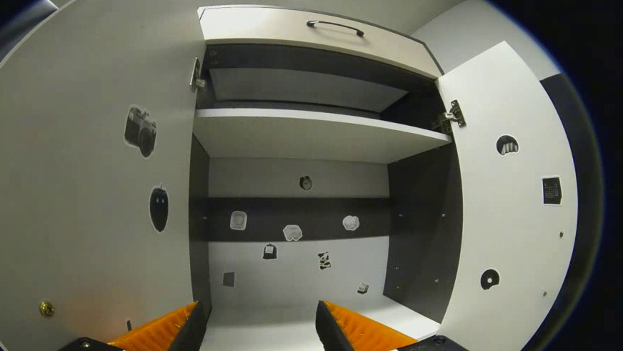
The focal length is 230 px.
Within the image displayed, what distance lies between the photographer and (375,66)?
0.430 m

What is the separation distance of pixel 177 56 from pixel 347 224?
1.810 ft

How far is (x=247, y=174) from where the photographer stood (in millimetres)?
547

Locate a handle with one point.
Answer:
[359,33]

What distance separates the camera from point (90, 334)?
40 mm

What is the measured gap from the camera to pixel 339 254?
0.576 metres

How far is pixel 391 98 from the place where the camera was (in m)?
0.582

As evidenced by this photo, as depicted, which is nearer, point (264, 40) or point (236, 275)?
point (264, 40)

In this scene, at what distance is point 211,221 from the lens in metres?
0.508

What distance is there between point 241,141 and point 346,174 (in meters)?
0.301

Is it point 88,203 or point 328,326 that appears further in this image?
point 328,326

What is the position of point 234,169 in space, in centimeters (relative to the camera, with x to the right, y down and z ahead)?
(-18.9, -2.1, 54.4)

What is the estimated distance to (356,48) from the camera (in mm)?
388

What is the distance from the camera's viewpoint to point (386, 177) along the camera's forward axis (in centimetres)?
63.4

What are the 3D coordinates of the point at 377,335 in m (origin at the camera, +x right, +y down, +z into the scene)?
(0.040, 0.088, 0.086)

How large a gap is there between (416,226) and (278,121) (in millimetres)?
417

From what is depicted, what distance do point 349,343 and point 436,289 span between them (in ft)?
1.469

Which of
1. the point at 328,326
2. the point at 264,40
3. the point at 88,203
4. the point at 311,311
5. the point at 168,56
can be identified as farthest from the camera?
the point at 311,311
